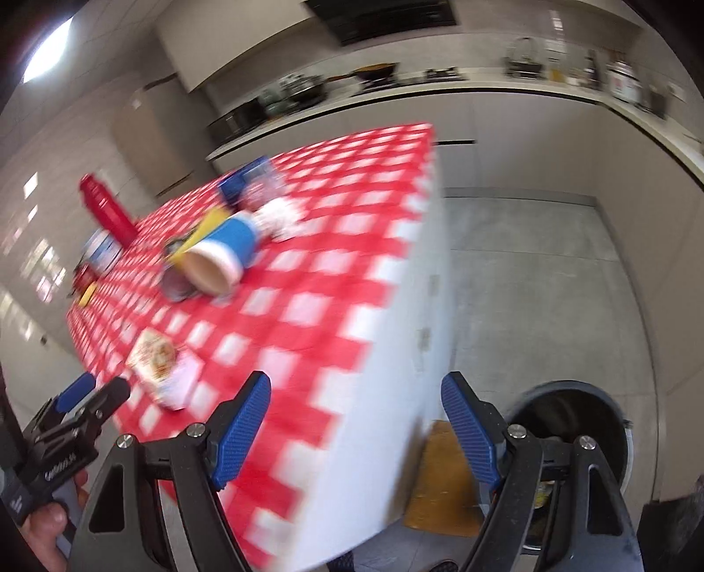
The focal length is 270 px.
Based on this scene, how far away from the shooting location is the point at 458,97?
1.09 m

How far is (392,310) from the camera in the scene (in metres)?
0.24

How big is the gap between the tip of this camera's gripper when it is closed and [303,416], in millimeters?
66

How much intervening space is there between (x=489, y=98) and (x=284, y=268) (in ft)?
5.10

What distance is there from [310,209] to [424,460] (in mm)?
525

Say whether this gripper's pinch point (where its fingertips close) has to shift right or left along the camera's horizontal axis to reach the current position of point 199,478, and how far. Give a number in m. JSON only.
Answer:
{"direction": "left", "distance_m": 0.042}

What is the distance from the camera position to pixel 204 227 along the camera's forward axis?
302 mm

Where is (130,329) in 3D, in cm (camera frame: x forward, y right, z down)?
(33.2, -36.9, 4.3)

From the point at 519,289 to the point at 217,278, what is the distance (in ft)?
4.18

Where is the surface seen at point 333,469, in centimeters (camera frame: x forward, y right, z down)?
(16.0, -1.4, 11.4)

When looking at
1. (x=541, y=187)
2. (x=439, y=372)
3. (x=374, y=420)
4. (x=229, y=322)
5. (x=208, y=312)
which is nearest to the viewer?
(x=374, y=420)

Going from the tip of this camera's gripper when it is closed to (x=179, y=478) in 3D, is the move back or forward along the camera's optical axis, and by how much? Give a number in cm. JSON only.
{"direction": "back", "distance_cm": 7.9}

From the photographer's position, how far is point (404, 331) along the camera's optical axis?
0.943 feet

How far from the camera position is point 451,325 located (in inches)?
32.37

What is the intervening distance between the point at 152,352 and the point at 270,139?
1965mm

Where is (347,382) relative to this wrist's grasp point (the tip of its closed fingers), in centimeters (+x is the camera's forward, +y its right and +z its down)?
(4.7, -0.5, 1.7)

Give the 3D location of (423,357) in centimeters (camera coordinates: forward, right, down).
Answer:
(40.6, 10.8, 8.5)

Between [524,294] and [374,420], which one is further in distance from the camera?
[524,294]

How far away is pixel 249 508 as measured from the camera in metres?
0.13

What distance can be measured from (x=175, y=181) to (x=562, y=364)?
10.337ft

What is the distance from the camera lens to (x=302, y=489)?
13.6 cm

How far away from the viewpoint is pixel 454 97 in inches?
43.19

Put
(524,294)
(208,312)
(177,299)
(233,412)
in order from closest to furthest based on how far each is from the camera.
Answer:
(233,412), (208,312), (177,299), (524,294)

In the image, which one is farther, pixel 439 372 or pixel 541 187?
pixel 541 187

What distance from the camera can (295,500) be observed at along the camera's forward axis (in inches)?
5.23

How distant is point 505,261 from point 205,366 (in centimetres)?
141.3

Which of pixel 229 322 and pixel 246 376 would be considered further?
pixel 229 322
